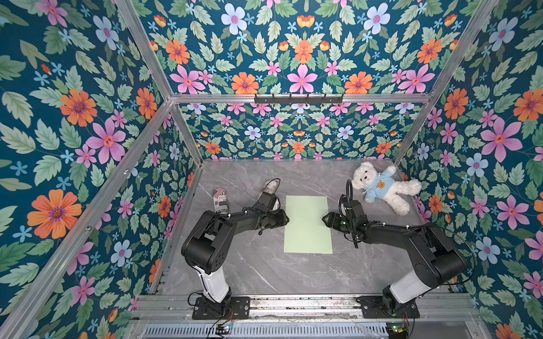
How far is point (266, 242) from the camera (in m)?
0.920
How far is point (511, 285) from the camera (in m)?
0.638
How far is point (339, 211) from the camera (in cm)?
81.6
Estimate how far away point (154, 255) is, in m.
0.878
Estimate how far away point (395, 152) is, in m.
1.227
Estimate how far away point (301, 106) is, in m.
0.995
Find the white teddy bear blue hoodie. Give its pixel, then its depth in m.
(375, 184), 1.025 m
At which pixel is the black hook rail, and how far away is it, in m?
(273, 100), 0.936 m
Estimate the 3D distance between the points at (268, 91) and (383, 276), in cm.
92.6
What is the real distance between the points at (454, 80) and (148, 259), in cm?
144.6
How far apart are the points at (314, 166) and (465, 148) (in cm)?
67.1
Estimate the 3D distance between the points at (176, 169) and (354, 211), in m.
0.878
